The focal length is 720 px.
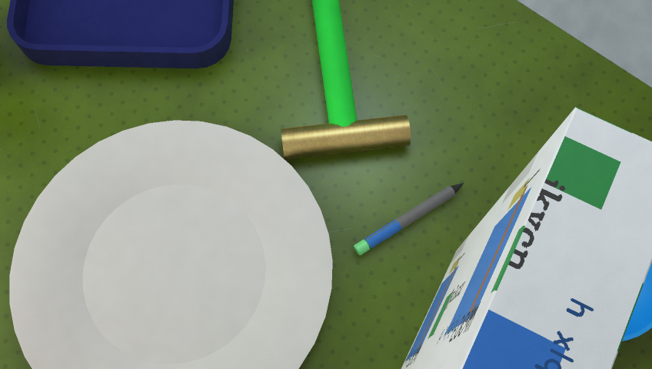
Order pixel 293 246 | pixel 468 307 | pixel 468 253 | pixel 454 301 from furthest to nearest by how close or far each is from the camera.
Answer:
1. pixel 293 246
2. pixel 468 253
3. pixel 454 301
4. pixel 468 307

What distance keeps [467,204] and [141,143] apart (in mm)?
287

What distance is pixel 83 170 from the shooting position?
0.61 metres

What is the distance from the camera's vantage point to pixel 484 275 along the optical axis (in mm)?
357

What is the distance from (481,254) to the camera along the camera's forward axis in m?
0.41

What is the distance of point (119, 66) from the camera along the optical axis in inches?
25.77

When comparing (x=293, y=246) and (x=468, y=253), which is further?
(x=293, y=246)

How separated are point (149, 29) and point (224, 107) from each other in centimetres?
10.6

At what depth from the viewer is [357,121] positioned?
619mm

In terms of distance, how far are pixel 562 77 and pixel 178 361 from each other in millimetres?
422

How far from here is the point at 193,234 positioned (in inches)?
23.73

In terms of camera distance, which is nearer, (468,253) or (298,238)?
(468,253)

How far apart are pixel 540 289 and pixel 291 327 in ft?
0.99

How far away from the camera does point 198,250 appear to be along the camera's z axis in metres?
0.60

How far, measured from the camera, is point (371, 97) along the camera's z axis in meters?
0.65

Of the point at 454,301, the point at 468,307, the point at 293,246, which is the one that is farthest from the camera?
the point at 293,246

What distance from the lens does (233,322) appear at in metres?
0.58

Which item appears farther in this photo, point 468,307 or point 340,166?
point 340,166

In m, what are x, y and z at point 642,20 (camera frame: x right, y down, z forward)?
(0.644, -0.334, 1.455)

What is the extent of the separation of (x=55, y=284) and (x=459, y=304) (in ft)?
1.14

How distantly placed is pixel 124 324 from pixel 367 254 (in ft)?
0.68

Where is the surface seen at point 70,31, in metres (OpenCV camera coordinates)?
(-0.237, -0.141, 0.663)

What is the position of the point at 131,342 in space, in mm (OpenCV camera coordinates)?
(-156, 127, 574)
